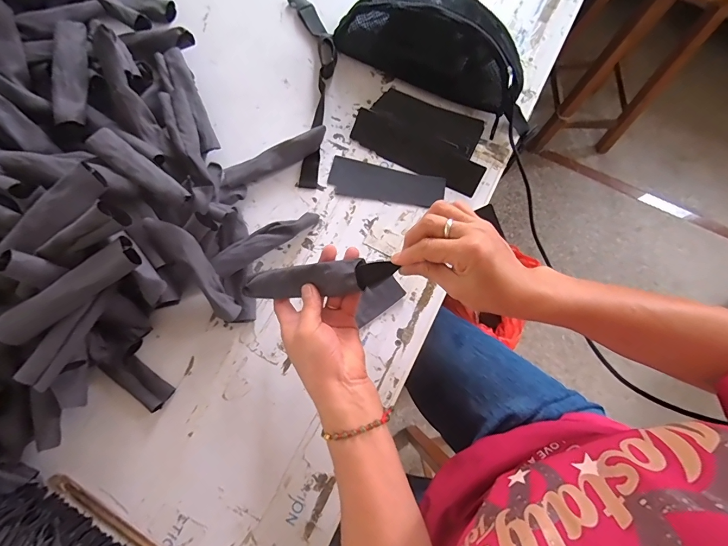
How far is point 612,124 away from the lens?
4.106 ft

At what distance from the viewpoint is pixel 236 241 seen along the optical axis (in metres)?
0.488

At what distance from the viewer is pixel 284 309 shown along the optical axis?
408mm

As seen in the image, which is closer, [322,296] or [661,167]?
[322,296]

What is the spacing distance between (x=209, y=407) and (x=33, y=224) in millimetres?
270

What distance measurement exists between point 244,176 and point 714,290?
1.631 metres

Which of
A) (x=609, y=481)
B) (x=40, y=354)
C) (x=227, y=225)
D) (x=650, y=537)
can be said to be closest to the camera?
(x=650, y=537)

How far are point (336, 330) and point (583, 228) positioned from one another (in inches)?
51.33

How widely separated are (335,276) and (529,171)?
1.235m

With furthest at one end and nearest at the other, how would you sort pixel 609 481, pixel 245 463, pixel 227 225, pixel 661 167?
pixel 661 167 → pixel 227 225 → pixel 245 463 → pixel 609 481

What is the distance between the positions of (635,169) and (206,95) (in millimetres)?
1492

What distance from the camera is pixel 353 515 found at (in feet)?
1.049

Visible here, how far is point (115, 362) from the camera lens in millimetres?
442

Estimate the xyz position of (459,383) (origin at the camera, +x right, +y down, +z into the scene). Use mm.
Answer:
(135, 158, 532)

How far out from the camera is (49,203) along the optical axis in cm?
37.9

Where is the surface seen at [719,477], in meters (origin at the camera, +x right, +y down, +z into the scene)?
(0.213, 0.123, 0.224)

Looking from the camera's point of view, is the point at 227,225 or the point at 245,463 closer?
the point at 245,463

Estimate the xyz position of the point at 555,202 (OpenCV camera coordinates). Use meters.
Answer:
(0.701, -0.257, 1.367)

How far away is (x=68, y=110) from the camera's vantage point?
452 mm

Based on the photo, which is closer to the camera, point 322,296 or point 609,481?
point 609,481

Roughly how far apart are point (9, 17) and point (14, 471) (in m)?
0.534

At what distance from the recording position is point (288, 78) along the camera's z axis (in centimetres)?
56.7

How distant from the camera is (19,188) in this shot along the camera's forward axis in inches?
15.04
